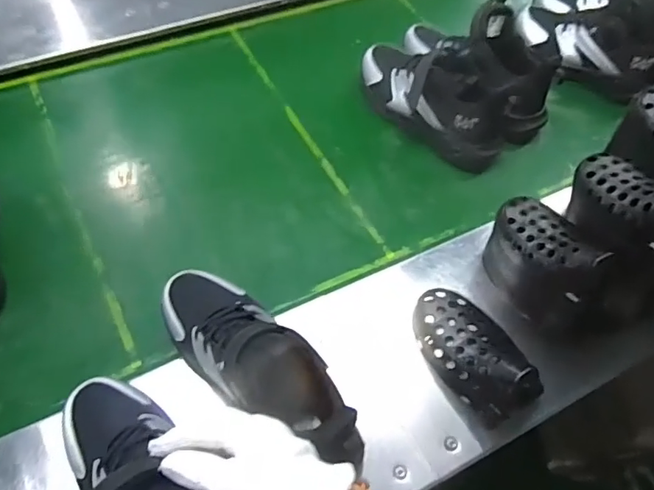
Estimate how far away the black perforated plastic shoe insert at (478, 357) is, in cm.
56.3
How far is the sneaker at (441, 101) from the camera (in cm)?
75.9
